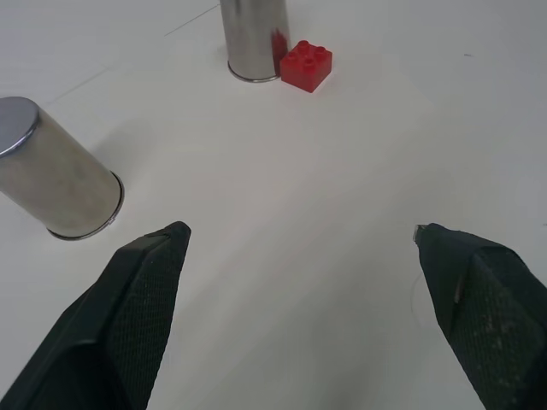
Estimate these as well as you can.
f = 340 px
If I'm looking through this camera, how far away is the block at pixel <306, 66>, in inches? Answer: Its depth is about 9.8 in.
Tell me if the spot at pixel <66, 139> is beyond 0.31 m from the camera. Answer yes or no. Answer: no
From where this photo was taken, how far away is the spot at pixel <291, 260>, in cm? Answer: The camera is 19.1 cm from the spot at pixel <291, 260>.
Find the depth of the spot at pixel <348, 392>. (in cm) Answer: About 13.6 cm.
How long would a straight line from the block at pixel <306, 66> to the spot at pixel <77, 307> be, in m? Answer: They're about 0.231 m apart.
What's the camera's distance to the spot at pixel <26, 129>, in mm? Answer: 167 mm or so.
